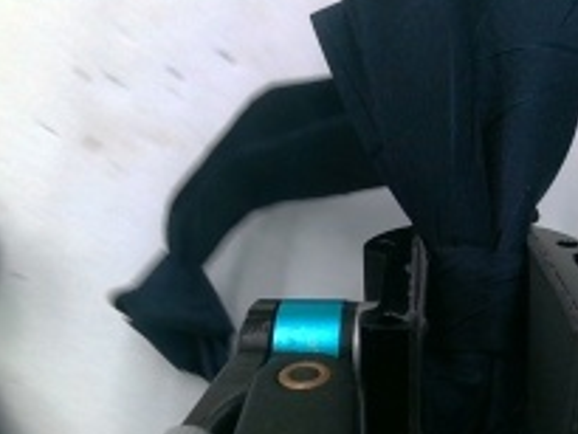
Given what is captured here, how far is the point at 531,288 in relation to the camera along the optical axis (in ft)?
0.296

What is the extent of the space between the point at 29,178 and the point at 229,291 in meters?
0.062

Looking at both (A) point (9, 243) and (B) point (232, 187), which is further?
(A) point (9, 243)

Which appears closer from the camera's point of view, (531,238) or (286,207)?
(531,238)

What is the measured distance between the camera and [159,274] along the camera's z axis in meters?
0.151

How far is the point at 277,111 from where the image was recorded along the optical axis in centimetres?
14.9

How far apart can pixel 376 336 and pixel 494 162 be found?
0.115ft

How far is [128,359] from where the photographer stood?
0.496ft

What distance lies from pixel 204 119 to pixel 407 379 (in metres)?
0.106

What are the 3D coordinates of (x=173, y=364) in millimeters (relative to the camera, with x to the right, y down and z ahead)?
(-26, 34, 147)

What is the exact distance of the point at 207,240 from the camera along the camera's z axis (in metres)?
0.148

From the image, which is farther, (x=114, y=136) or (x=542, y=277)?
(x=114, y=136)

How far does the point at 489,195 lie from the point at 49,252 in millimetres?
115

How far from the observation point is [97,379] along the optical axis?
152mm

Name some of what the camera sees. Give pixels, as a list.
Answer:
- bow tie (469, 122)

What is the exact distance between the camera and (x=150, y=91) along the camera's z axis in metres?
0.171

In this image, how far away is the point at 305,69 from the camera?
16.2cm

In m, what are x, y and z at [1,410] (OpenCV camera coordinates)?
(-0.065, 0.045, 0.155)
